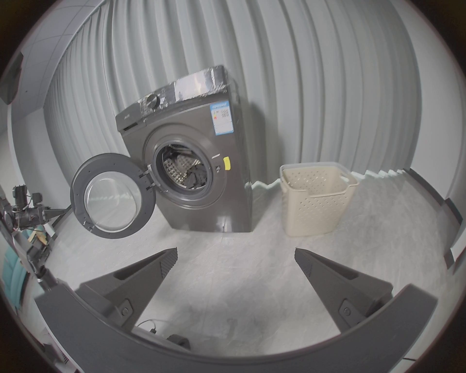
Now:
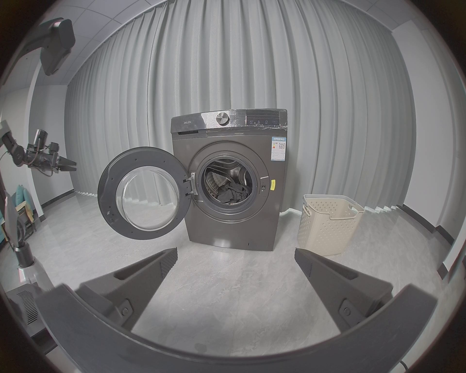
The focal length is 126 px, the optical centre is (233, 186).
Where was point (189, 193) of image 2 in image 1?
[150, 186]
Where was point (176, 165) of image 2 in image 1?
[128, 164]
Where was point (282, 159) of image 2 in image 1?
[230, 130]
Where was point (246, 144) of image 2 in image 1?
[185, 123]
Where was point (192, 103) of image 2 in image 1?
[150, 87]
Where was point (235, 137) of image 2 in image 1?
[171, 117]
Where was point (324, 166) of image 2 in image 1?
[312, 127]
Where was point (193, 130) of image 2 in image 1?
[133, 122]
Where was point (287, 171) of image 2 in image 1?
[266, 139]
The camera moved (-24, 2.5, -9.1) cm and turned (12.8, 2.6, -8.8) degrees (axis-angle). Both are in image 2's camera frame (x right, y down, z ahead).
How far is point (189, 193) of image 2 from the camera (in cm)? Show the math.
Match in image 1: (150, 186)
Lens distortion: too large to triangulate
Depth ≈ 66.9 cm
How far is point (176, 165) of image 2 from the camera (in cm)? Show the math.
Match in image 1: (128, 164)
Lens distortion: too large to triangulate
Depth ≈ 58.6 cm
